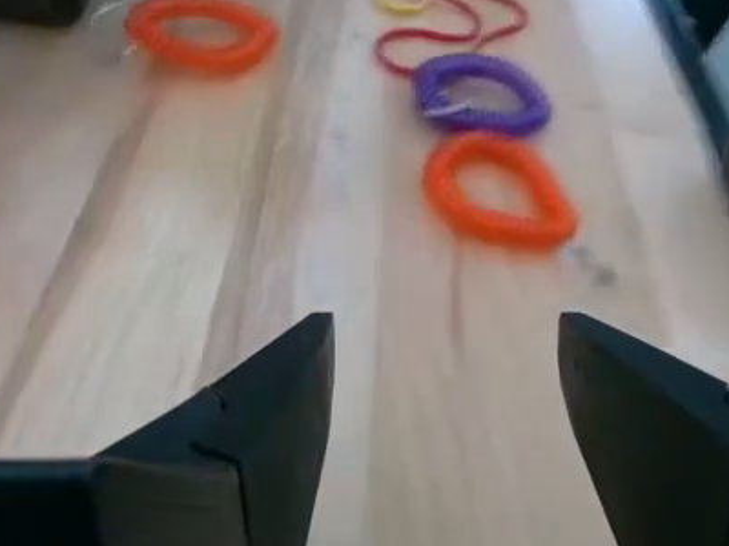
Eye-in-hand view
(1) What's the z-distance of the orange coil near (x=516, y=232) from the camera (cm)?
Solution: 20 cm
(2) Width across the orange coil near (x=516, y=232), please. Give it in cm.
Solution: 5 cm
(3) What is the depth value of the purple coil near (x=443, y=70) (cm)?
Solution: 24 cm
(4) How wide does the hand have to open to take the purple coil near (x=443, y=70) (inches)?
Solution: 2 in
